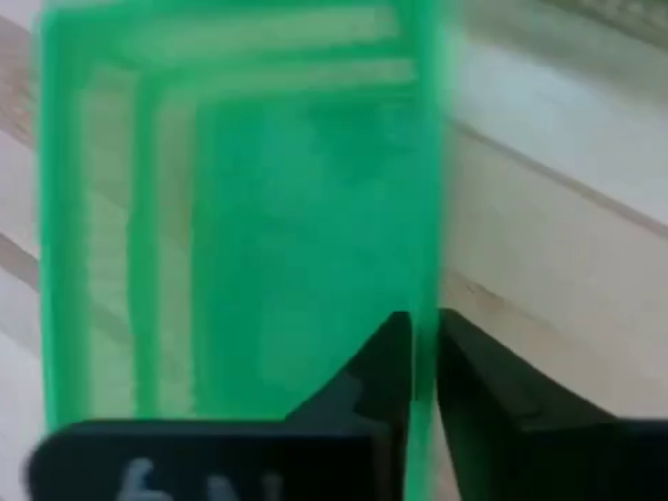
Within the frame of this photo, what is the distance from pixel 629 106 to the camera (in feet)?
0.431

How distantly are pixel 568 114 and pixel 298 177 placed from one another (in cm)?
9.5

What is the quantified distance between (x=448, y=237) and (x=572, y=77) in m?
0.065

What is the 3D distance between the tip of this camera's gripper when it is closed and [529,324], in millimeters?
62

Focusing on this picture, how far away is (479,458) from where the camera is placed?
74 millimetres

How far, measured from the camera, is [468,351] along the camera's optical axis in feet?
0.262

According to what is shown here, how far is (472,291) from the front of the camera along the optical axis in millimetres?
155

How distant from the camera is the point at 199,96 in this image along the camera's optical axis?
0.173m

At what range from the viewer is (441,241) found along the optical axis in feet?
0.513

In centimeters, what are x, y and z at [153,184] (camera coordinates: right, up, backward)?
(-7.2, 2.7, -18.9)

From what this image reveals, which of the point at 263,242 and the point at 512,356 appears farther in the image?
the point at 263,242

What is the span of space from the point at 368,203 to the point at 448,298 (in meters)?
0.045

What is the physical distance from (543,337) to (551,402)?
97 mm

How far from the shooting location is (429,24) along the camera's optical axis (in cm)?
14.8

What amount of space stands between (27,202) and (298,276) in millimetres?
154

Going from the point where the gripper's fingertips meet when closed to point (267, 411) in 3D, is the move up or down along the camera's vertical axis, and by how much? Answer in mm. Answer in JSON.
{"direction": "down", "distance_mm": 48}

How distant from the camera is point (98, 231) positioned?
200 millimetres

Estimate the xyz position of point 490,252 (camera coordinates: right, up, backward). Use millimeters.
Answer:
(54, -1, -152)

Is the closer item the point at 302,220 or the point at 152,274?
the point at 302,220

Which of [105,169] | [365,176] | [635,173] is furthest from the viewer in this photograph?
[105,169]

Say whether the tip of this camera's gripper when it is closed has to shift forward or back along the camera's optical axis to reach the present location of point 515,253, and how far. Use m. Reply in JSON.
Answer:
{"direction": "forward", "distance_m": 0.041}

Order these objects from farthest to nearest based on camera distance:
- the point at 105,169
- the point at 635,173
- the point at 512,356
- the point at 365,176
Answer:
the point at 105,169
the point at 365,176
the point at 635,173
the point at 512,356

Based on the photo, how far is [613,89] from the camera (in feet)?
0.435

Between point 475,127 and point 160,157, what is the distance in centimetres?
12.1

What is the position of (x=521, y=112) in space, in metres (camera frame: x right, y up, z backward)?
(0.062, 0.046, -0.144)

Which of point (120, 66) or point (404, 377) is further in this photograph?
point (120, 66)

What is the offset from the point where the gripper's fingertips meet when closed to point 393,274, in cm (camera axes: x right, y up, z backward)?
(0.1, 1.0, -5.6)
